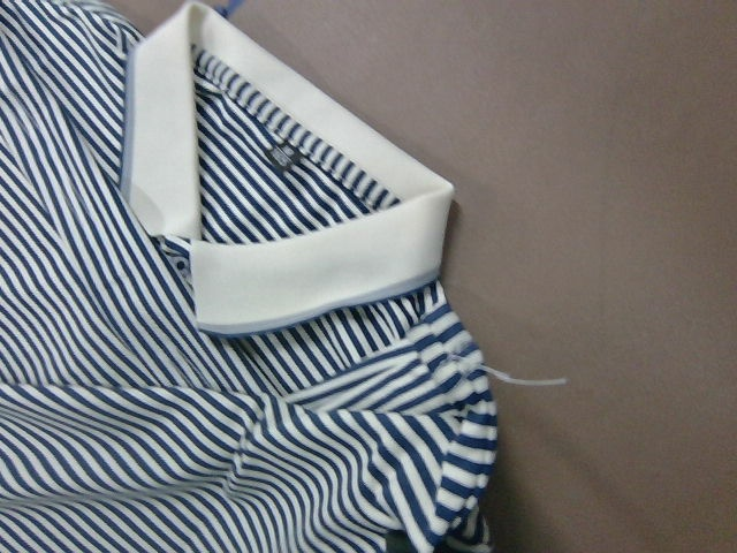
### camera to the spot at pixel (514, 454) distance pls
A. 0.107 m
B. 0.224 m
B

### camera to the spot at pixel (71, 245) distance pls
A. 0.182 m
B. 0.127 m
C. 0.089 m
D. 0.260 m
D

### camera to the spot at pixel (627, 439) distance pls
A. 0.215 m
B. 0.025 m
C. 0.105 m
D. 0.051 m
A

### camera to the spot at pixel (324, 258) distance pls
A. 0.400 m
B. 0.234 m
B

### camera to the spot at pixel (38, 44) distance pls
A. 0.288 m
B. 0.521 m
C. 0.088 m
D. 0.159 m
A

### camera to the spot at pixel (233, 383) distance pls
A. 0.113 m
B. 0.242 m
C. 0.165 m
B

